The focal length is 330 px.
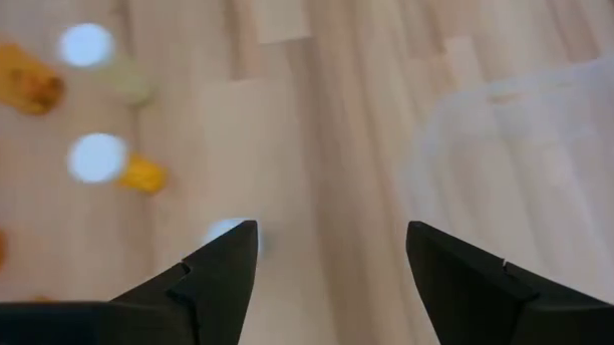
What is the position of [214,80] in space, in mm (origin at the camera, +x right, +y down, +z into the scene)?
(-68, -67, 241)

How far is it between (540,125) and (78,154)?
11.59 inches

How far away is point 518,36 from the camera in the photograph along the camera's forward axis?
24.7cm

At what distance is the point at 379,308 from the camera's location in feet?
0.686

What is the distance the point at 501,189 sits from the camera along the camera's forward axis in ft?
0.737

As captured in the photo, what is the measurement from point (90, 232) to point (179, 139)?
86 millimetres

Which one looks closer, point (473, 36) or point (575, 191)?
point (575, 191)

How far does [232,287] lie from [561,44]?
11.66 inches

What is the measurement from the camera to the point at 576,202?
22.3 centimetres

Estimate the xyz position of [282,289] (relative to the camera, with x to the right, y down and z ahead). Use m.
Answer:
(-0.016, 0.077, 0.212)

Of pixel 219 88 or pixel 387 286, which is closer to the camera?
pixel 387 286

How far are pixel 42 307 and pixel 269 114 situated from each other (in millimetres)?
209

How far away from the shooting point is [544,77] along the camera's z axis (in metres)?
0.241

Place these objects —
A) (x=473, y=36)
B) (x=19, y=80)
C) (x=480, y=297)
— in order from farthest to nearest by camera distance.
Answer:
(x=473, y=36) > (x=19, y=80) > (x=480, y=297)

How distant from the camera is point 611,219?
221 millimetres

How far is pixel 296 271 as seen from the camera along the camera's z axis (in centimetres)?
21.4

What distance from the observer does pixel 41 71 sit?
0.223m

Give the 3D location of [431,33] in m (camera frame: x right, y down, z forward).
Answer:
(0.095, -0.105, 0.248)

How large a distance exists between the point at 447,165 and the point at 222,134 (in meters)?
0.160

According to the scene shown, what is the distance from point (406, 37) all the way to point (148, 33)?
0.643 feet

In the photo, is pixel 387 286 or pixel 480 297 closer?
pixel 480 297

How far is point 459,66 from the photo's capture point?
242mm

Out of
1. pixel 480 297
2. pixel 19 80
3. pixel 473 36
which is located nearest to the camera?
pixel 480 297
